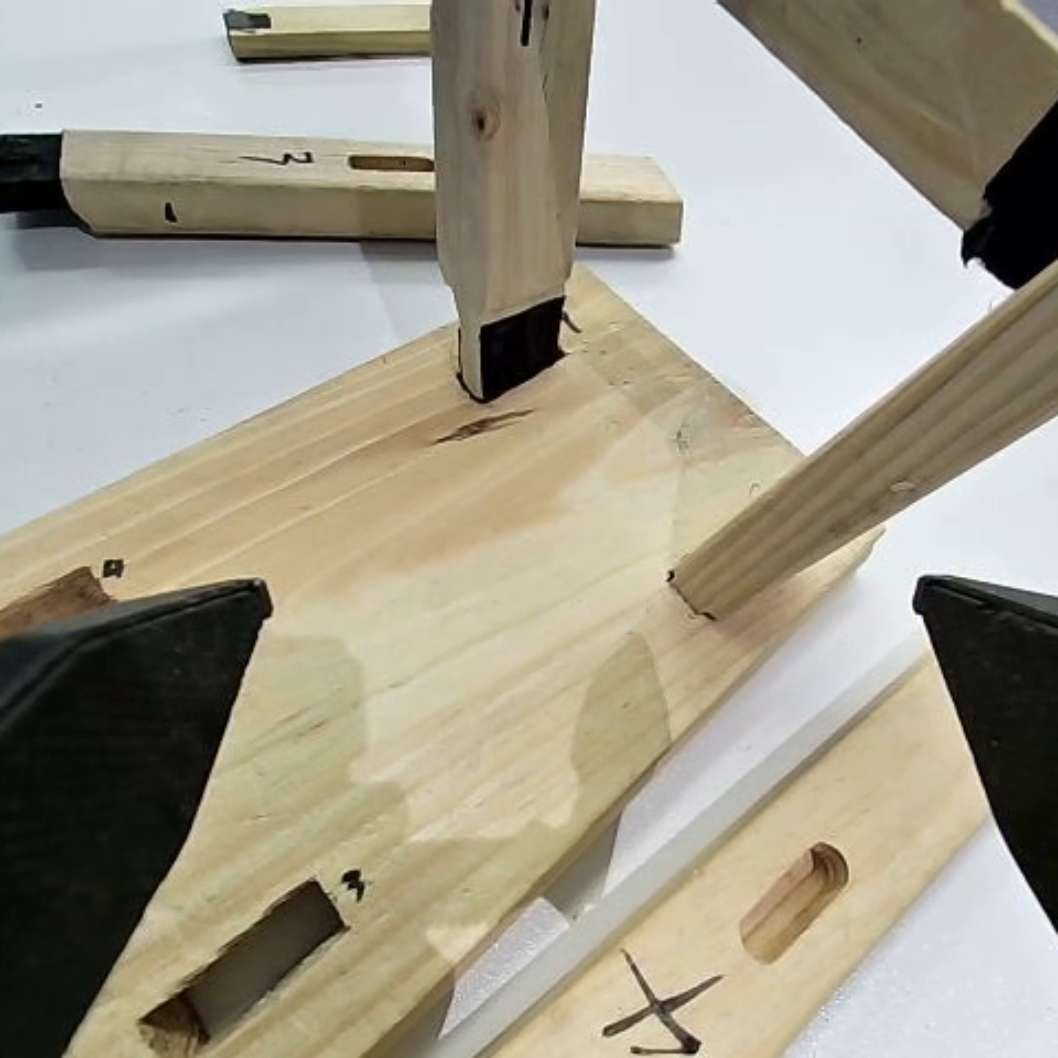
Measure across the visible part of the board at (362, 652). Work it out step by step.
Actual size: about 14.6 cm
Endpoints: (205, 443), (539, 887)
Size in the image = sqrt((539 - 205)^2 + (887 - 443)^2) = 556 px
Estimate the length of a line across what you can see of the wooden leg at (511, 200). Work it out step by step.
Actual size: about 3.7 cm
Endpoints: (437, 200), (576, 200)
Size in the image = 576 - 437 = 139 px
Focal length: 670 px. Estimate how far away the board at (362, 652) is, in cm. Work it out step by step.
Distance = focal length * actual size / size in the image = 670 * 14.6 / 556 = 17.6 cm
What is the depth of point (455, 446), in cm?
19.6
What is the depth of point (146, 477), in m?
0.18
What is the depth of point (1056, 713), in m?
0.07
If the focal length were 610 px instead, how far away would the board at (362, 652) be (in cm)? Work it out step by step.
Distance = focal length * actual size / size in the image = 610 * 14.6 / 556 = 16.0 cm
